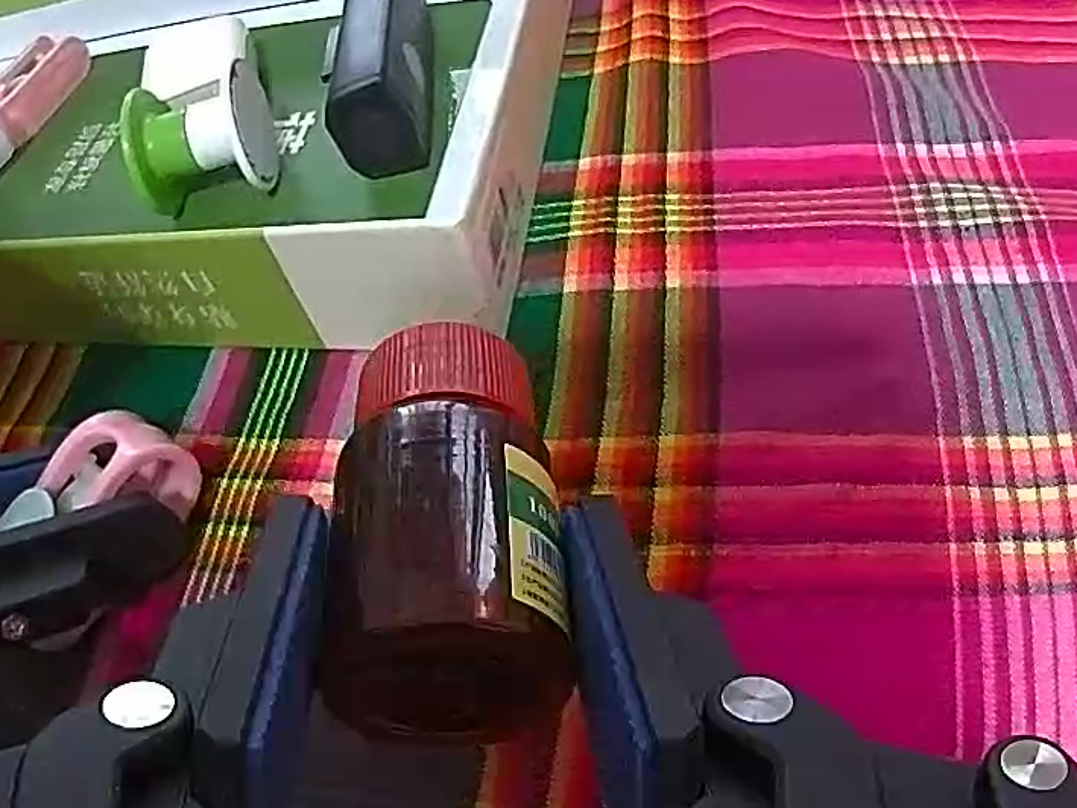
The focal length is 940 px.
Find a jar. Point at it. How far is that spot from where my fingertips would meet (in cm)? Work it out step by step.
Where the fingertips would meet: at (441, 549), depth ~ 12.9 cm
Jar: at (450, 533), depth ~ 10.6 cm
Ahead = object depth - fingertip depth = 10.6 - 12.9 = -2.3 cm
Right of the fingertips ~ 0.1 cm
Down from the fingertips ~ -0.8 cm
Straight-line distance = sqrt(ahead**2 + right**2 + down**2) = sqrt((-2.3)**2 + 0.1**2 + (-0.8)**2) = 2.4 cm
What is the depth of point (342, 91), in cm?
20.9
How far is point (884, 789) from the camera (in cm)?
6.8
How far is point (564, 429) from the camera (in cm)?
16.3
